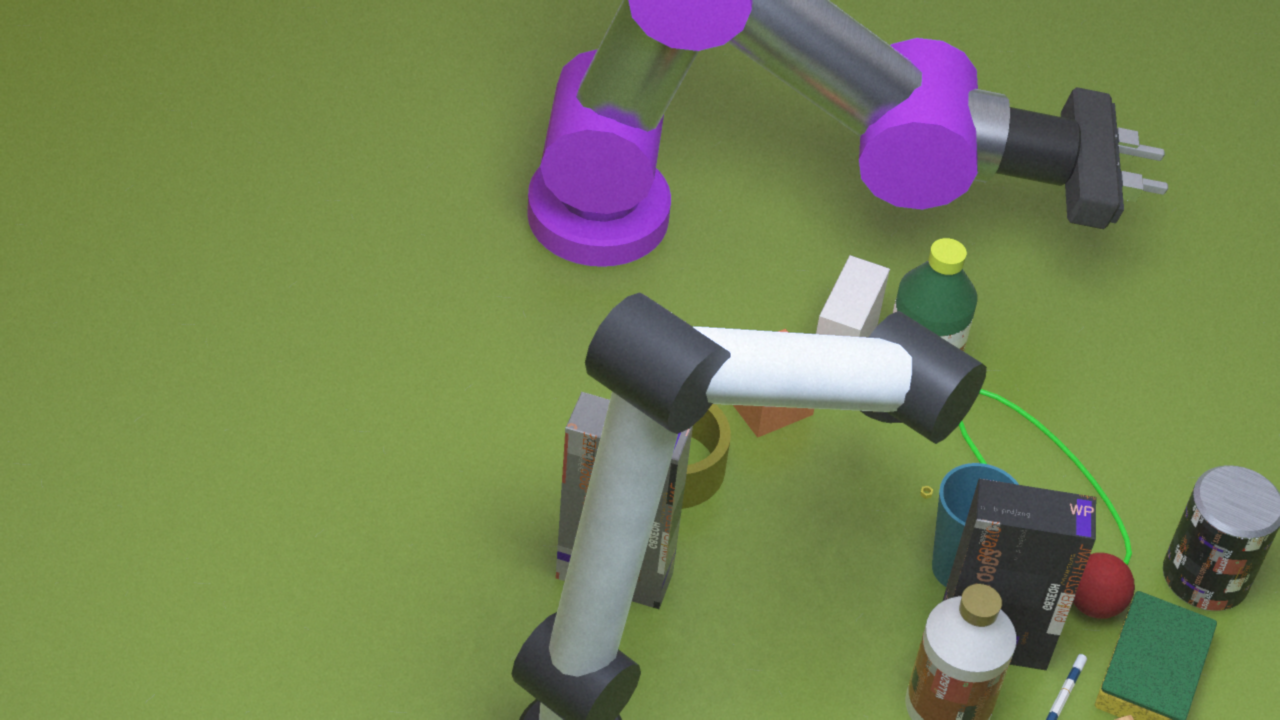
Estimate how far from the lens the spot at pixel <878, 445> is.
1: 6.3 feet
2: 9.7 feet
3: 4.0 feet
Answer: 1
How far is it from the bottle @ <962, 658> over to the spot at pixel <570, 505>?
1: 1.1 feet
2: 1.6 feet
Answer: 1
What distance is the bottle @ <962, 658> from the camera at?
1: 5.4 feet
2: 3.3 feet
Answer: 1
